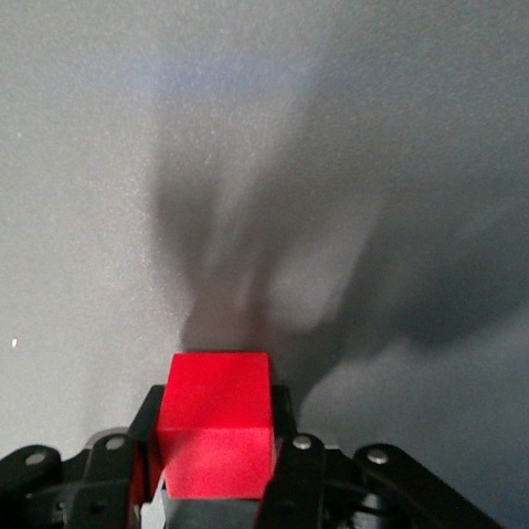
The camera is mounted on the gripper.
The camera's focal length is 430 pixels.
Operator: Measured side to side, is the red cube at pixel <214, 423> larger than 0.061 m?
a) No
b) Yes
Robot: a) No
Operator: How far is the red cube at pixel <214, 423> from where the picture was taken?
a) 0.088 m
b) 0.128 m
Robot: b) 0.128 m
